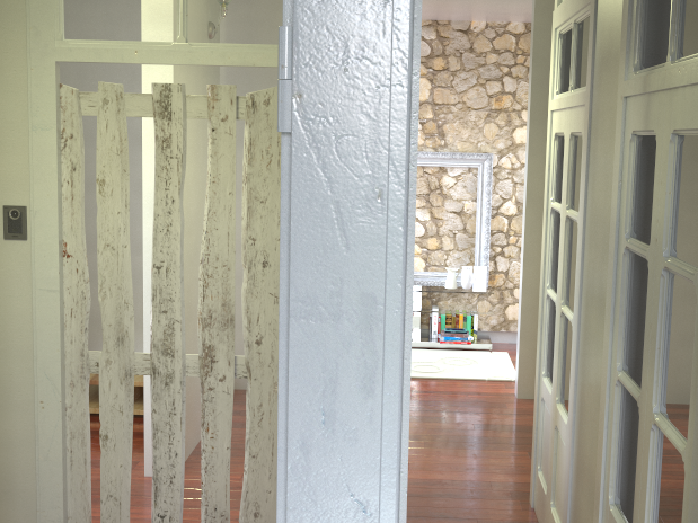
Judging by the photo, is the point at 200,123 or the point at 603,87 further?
the point at 200,123

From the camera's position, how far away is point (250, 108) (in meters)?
3.82

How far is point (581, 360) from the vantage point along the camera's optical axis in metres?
3.92

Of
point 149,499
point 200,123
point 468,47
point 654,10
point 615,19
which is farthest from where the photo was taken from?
point 468,47

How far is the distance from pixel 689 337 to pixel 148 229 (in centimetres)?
413

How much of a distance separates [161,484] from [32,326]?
31.8 inches

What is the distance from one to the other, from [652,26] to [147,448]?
3.69 meters

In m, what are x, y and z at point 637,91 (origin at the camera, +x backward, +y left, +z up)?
(-3.02, -0.88, 0.52)

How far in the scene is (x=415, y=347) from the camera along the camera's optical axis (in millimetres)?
9140

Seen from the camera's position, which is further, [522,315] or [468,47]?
[468,47]

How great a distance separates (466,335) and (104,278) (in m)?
5.50

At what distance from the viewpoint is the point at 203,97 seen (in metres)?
3.85

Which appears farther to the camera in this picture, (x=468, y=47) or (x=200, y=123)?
(x=468, y=47)

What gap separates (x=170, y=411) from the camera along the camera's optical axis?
3992 millimetres

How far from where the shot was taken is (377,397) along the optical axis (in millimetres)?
984

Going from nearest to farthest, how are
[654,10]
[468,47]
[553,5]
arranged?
[654,10] → [553,5] → [468,47]

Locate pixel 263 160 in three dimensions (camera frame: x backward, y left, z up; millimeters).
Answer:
(-3842, 327, 386)

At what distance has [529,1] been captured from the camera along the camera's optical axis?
7.73 metres

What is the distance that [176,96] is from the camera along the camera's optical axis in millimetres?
3833

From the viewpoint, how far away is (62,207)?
12.8 ft

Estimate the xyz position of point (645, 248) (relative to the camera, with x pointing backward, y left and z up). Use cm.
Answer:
(-293, -88, 4)

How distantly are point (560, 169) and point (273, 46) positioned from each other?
1.91 metres

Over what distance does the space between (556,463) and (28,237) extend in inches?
99.4
